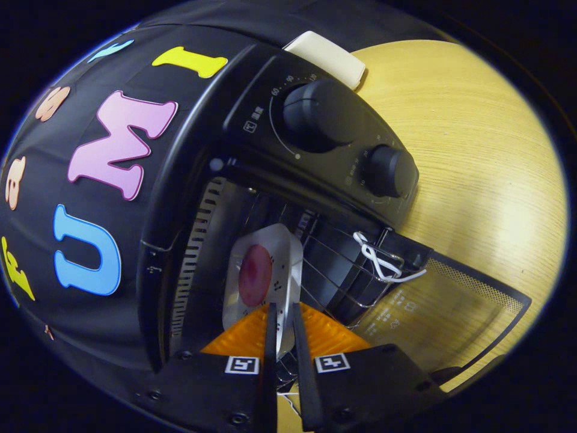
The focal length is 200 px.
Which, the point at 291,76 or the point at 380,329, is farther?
the point at 380,329

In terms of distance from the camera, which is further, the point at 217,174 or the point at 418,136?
the point at 418,136

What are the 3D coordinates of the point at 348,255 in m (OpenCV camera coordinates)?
(0.061, 0.044, 0.189)

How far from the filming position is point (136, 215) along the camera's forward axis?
46.1 centimetres

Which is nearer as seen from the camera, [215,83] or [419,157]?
[215,83]

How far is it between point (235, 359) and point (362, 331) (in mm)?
149

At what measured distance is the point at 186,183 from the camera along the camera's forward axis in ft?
0.216

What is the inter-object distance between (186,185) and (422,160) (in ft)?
0.694

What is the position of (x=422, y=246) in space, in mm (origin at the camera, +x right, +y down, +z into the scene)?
(92, 23, 112)

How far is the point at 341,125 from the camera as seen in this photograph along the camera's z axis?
0.071 metres

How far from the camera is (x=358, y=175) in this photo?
102mm

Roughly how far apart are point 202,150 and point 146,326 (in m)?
0.109

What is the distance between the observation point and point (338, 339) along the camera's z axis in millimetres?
82

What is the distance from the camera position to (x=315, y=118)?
65 millimetres

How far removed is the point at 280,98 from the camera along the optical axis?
6.8 centimetres

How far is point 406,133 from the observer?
0.609 ft

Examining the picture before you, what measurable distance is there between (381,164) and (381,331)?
0.165 m

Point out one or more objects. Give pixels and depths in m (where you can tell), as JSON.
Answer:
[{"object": "toaster oven", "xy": [279, 120], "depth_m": 0.071}, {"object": "pale wooden table", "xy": [471, 168]}]
